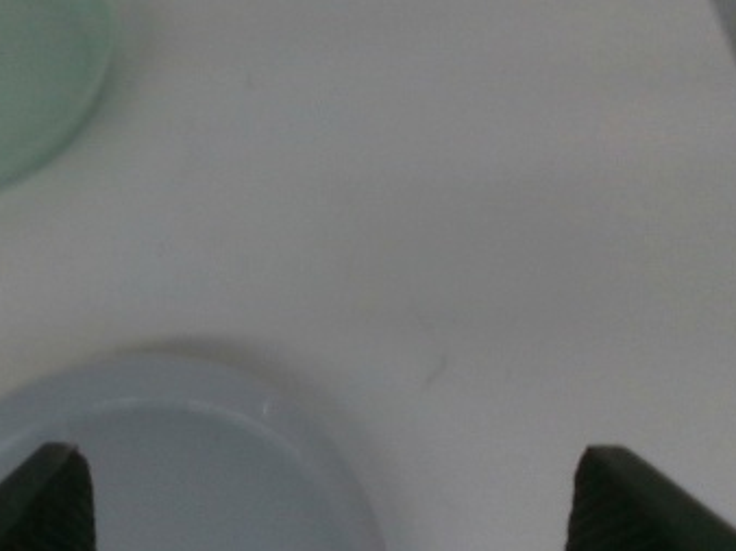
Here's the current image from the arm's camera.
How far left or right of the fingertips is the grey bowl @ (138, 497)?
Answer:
60 mm left.
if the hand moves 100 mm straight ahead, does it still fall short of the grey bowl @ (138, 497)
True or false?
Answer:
true
